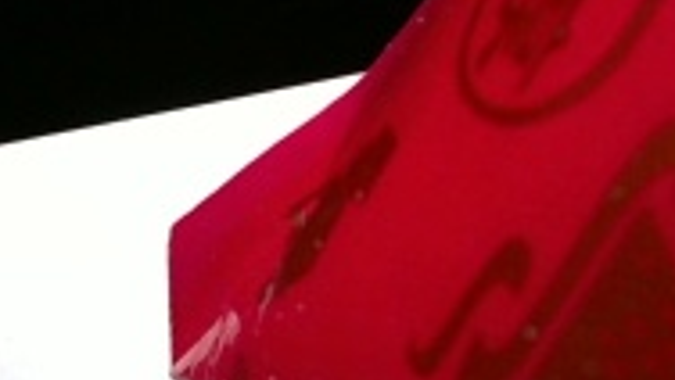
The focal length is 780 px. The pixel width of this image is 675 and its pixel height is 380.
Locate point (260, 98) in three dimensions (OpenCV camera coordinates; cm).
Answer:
(-4.4, -5.0, 44.2)

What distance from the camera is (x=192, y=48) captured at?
0.94 m

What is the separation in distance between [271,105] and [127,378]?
21.3 cm

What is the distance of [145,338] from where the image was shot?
0.880 ft

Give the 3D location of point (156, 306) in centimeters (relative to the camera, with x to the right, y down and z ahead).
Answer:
(-6.7, 4.3, 28.4)

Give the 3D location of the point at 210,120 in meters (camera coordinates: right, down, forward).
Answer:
(-0.068, -0.036, 0.417)

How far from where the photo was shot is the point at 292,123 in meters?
0.42

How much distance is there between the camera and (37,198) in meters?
0.34

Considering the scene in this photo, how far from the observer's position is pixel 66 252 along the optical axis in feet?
1.02

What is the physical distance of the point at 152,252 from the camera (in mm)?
314

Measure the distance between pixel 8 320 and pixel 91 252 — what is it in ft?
0.16

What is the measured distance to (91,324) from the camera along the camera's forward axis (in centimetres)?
27.4

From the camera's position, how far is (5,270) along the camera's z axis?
0.984ft

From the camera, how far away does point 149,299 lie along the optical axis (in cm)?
28.8
